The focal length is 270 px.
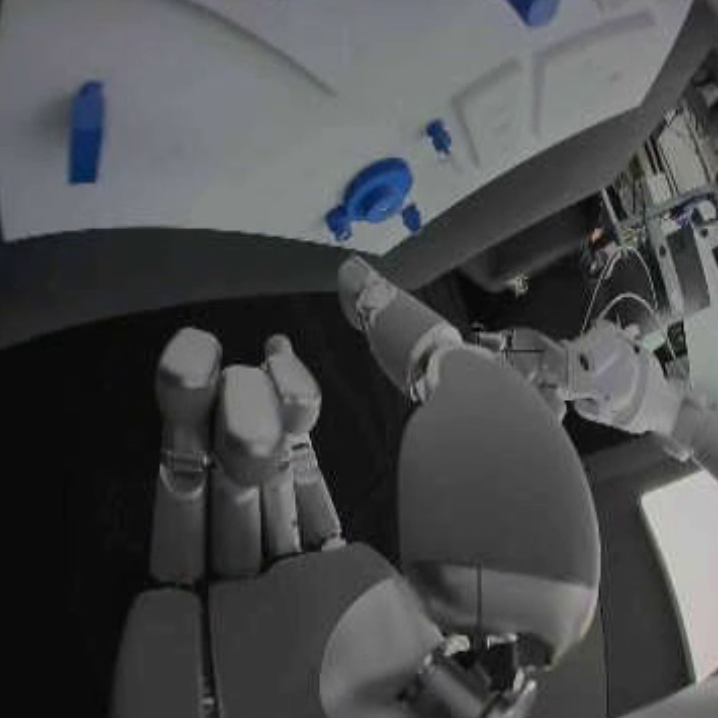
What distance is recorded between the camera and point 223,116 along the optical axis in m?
0.101

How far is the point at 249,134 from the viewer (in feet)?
0.389

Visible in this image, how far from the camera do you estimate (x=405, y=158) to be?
0.198 meters

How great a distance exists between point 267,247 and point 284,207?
60 mm

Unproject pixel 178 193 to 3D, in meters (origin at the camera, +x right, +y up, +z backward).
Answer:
(-0.099, 0.077, -0.124)

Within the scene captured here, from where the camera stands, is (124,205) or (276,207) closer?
(124,205)

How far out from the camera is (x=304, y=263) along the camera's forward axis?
1.044 feet

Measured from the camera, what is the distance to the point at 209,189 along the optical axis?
0.445 feet

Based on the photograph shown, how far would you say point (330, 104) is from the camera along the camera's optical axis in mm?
125

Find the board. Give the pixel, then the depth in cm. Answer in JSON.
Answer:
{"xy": [233, 130], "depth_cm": 11.1}

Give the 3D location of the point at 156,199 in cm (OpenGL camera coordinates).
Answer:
(-10.9, 7.3, -11.7)

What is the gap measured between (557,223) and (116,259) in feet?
5.335

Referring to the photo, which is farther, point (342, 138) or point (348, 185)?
point (348, 185)

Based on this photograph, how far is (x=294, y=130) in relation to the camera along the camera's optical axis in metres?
0.131

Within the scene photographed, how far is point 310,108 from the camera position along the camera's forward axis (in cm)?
12.2

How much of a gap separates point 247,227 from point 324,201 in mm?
63

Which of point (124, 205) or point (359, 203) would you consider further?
point (359, 203)

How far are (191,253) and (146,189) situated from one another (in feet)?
0.272
